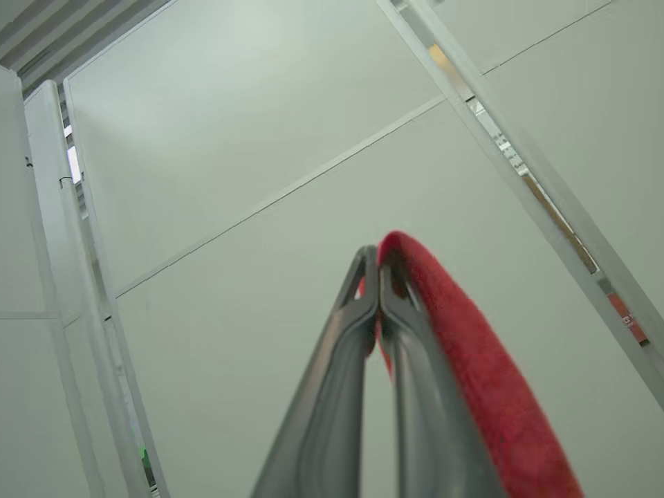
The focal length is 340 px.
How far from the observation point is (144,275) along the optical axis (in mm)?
876

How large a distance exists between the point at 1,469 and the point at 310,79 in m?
0.942

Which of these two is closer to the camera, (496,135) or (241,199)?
(496,135)

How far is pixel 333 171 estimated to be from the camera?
760 millimetres

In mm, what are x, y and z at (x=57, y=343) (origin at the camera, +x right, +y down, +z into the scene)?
(-594, 205, 779)

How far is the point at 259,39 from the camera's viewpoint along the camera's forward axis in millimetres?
875

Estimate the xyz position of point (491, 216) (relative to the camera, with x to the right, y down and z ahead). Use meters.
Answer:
(0.321, -0.065, 0.649)

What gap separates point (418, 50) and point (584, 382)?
0.756 meters

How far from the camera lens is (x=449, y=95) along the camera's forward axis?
2.287ft

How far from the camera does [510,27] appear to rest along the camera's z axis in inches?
26.96

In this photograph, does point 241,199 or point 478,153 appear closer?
point 478,153

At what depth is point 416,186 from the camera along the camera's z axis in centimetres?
69.8

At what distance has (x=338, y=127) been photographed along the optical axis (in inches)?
30.22

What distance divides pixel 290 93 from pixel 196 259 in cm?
46.1

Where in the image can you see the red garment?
(477, 360)

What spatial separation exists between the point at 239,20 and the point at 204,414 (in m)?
0.988

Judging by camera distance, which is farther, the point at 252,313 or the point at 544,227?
the point at 252,313

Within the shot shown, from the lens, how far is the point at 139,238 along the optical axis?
2.949 feet
